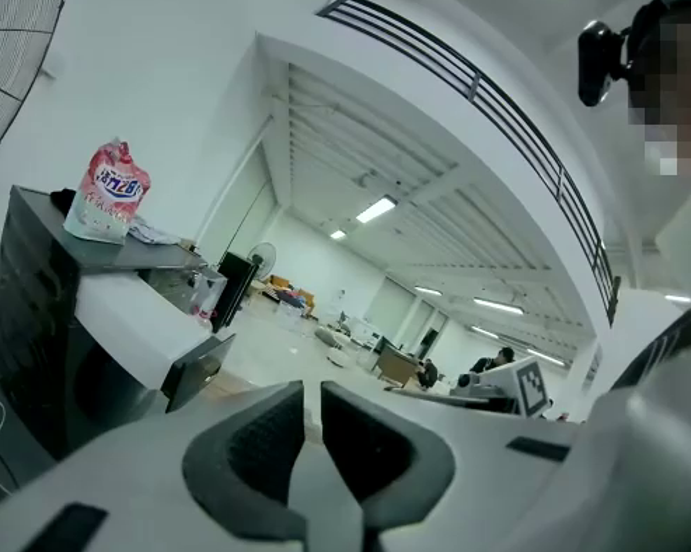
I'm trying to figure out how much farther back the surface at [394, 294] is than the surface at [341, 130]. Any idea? 14.7 feet
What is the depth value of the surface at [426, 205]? 9.4 feet
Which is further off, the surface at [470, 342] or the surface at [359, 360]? the surface at [470, 342]
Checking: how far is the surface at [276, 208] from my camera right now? 17.6 feet
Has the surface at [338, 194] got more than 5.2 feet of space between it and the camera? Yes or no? yes
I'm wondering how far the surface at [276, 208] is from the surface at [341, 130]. 12.0 feet
